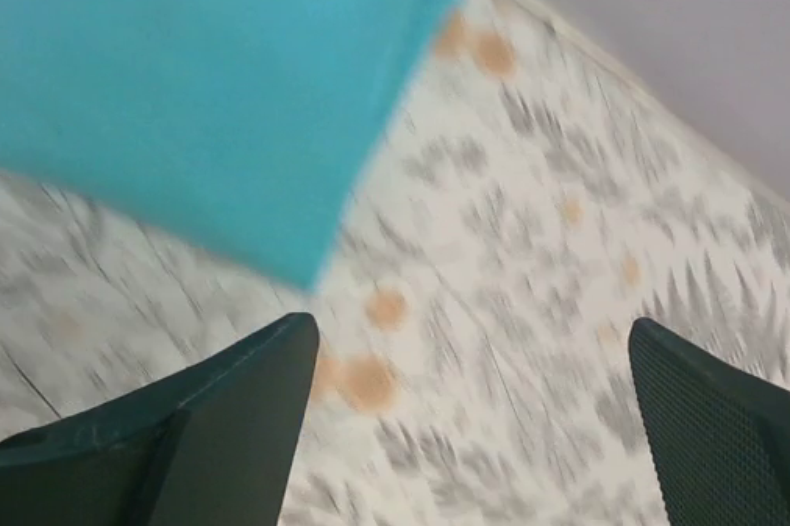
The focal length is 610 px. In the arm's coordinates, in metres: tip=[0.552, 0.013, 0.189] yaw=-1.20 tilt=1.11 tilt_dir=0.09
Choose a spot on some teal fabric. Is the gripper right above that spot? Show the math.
Teal fabric: at (206, 41)
Spot straight below the gripper: (301, 340)
Offset right in the image ≈ -0.053 m
Offset up in the image ≈ 0.137 m
Image right, in the arm's axes = (cos(yaw), sin(yaw)) = (cos(-1.20), sin(-1.20)) = (0.362, -0.932)
Image up, in the arm's axes = (-sin(yaw), cos(yaw)) = (0.932, 0.362)
Move = offset right · image right + offset up · image up = -0.053 · (0.362, -0.932) + 0.137 · (0.932, 0.362) = (0.108, 0.099) m
Target = tip + move = (0.552, 0.013) + (0.108, 0.099) = (0.660, 0.112) m
Length of the move = √(0.108² + 0.099²) = 0.147 m
Lined up (within 0.02 m)? 0.147 ≥ 0.02, so no
